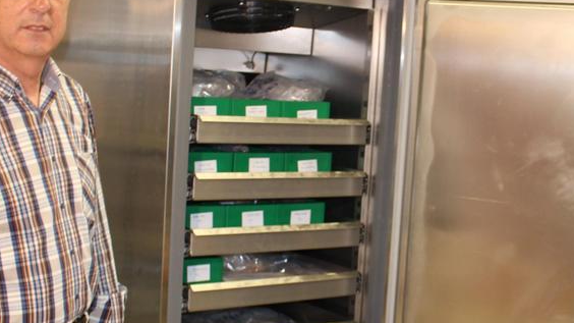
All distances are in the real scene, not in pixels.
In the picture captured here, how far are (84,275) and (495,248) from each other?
111 cm

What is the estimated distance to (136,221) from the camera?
244cm

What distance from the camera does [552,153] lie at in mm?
2477

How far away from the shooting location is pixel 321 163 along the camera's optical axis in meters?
2.69

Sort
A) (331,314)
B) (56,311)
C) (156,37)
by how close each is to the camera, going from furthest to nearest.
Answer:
(331,314) > (156,37) > (56,311)

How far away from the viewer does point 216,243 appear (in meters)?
2.44

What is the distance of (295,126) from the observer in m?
2.53

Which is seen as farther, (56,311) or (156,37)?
(156,37)

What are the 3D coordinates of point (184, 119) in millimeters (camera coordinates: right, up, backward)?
(-236, 97, -2285)

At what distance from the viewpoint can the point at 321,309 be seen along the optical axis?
2.86 metres

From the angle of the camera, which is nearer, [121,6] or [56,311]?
[56,311]

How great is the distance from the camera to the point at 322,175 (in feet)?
8.55

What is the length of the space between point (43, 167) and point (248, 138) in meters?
0.62

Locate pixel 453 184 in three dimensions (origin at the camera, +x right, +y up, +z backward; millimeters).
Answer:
(455, -64, -2600)

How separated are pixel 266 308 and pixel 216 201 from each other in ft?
1.38

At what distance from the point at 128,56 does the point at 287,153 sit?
50 centimetres

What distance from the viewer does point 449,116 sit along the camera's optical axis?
259cm

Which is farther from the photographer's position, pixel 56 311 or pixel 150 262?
pixel 150 262

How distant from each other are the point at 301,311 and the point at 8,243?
118cm

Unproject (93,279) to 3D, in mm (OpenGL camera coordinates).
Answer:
(-410, -253, -2102)

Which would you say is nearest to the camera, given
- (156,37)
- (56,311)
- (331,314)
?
(56,311)

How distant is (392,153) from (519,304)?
539 mm

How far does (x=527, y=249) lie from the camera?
2524mm
